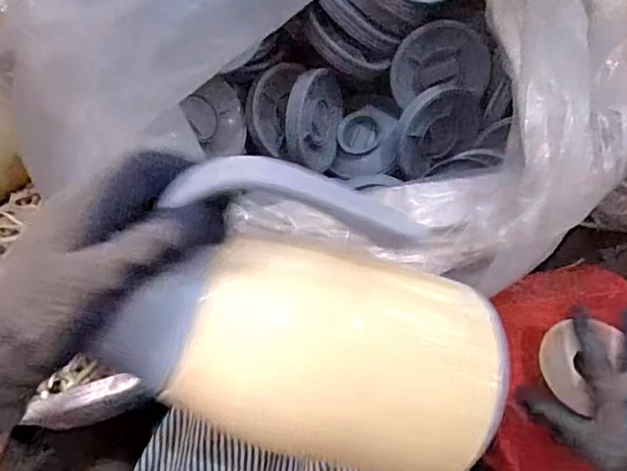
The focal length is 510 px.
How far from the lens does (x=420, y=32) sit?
70.7cm

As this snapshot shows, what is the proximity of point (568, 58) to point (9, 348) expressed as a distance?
1.627 feet

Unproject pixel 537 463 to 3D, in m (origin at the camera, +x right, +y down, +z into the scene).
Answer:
(0.207, 0.211, 0.475)

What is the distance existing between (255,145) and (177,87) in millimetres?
220

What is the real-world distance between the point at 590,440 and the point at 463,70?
514 millimetres

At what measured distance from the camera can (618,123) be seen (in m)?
0.472

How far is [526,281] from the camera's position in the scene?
58.0 centimetres

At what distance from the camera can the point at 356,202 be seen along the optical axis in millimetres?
284

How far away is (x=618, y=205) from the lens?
1.038 m

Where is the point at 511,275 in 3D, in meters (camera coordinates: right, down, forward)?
(0.193, 0.039, 0.501)

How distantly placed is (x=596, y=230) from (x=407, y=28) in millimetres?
629

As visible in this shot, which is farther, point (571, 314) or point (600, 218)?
point (600, 218)

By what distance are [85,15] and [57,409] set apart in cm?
37.0

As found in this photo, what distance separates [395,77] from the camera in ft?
2.414

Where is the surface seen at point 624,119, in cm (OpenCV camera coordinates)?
(28.5, -10.6, 47.1)

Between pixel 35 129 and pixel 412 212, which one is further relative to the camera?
pixel 412 212

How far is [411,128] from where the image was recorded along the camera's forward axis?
28.06 inches

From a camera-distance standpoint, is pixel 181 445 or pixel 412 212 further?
pixel 412 212

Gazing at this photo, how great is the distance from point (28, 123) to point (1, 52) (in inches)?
2.73

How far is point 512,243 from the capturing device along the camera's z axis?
1.614ft

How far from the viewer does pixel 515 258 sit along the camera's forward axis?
1.620ft

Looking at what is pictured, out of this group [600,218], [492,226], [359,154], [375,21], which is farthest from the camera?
[600,218]

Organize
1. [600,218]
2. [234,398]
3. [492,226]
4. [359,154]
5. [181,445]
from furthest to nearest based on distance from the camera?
[600,218], [359,154], [492,226], [181,445], [234,398]
